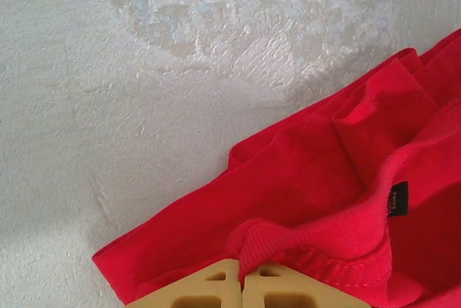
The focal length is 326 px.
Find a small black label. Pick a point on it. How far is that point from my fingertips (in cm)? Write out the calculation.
Where the fingertips would meet: pixel (241, 272), depth: about 9.4 cm
Small black label: pixel (398, 197), depth: about 13.2 cm
Forward = object depth - fingertip depth = 13.2 - 9.4 = 3.8 cm
Right of the fingertips: about 6.4 cm
Down from the fingertips: about -1.7 cm
Total distance = sqrt(forward^2 + right^2 + down^2) = sqrt(3.8^2 + 6.4^2 + (-1.7)^2) = 7.6 cm
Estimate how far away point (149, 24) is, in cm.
14.8
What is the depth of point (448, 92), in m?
0.177
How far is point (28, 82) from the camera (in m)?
0.133
